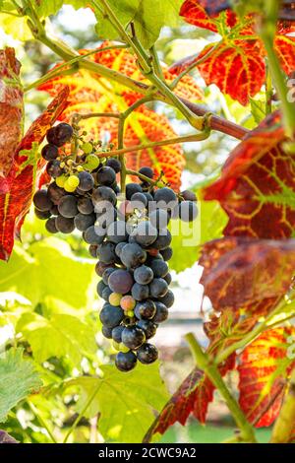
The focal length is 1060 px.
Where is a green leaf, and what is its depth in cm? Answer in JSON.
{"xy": [122, 401], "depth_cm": 97.7}
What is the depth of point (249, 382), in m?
0.884
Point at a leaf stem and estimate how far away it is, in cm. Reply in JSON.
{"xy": [221, 388], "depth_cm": 57.6}
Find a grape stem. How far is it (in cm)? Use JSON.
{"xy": [157, 144], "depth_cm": 75.6}
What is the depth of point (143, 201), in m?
0.745
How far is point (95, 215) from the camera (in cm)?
74.5
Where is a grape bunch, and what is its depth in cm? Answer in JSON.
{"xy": [116, 237], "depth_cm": 71.4}
